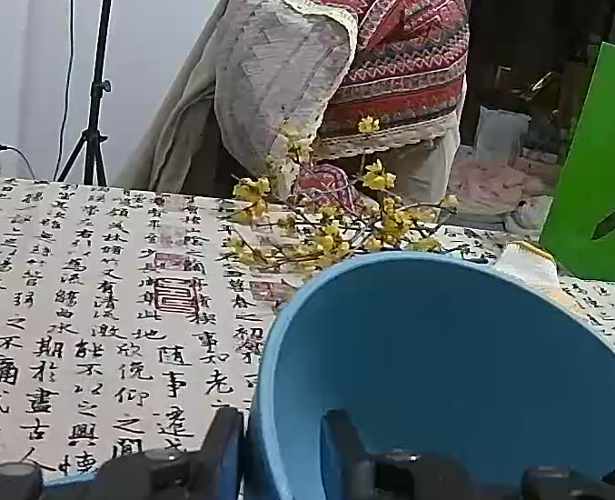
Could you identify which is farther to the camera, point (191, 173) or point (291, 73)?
point (191, 173)

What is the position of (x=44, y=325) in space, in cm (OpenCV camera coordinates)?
(-19.8, 5.6, 48.3)

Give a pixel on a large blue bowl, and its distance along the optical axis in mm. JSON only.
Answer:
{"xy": [437, 379], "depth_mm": 224}

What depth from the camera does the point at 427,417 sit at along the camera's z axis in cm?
22.6

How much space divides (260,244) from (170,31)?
1363 millimetres

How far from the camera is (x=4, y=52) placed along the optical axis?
1.606 meters

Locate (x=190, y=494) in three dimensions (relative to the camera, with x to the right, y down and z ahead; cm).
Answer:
(-1.8, 3.7, 9.8)

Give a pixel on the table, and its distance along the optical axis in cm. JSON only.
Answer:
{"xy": [74, 306], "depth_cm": 51.6}

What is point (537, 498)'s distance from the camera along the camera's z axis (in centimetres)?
9.0

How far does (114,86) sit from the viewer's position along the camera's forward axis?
181.0 cm

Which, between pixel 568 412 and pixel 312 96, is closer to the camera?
pixel 568 412

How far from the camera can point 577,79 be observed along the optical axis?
3941 millimetres

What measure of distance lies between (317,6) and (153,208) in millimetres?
600

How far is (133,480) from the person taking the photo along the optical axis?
0.304 feet

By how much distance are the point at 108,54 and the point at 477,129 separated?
2643mm

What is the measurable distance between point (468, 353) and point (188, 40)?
6.032 ft

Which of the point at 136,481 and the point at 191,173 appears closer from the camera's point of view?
the point at 136,481

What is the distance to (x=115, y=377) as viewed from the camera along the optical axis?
44.5 cm

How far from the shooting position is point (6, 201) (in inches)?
26.16
